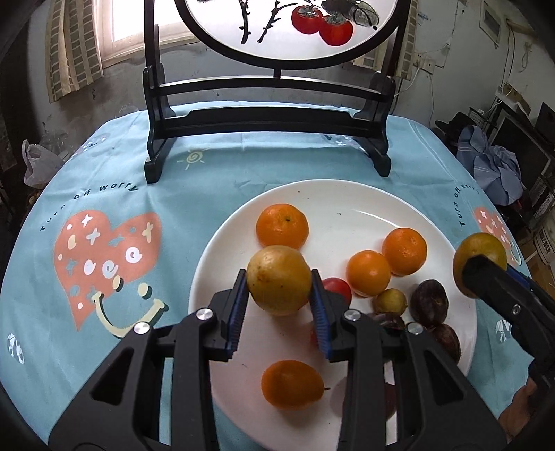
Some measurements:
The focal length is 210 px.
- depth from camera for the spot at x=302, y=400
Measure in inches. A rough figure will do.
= 4
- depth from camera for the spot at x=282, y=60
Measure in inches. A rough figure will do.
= 9
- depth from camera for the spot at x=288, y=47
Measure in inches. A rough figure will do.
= 8
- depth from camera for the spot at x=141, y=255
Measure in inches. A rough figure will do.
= 7
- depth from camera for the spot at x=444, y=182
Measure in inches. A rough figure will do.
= 11
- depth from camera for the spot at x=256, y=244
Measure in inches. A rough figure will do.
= 7
